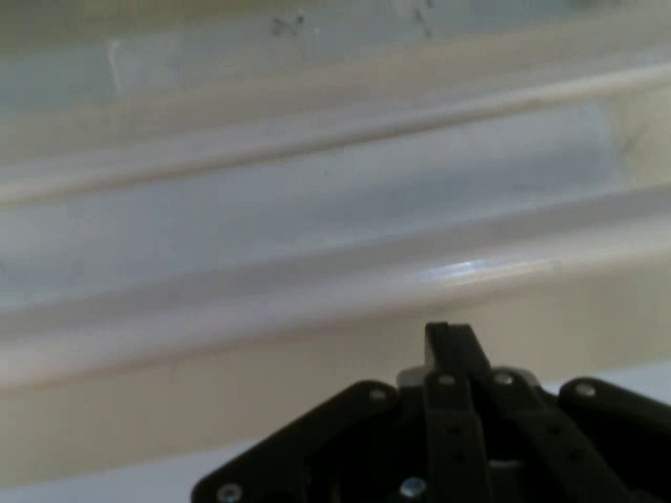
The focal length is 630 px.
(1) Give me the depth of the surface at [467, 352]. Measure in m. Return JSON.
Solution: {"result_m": 0.150}
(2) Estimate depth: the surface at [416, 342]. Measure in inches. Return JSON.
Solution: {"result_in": 10.5}
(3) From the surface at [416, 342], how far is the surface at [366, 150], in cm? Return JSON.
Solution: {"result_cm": 9.5}
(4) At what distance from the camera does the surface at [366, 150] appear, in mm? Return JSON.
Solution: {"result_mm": 301}
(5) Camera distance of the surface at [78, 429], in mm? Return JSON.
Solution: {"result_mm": 258}
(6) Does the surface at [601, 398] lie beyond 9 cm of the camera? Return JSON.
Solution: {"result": true}
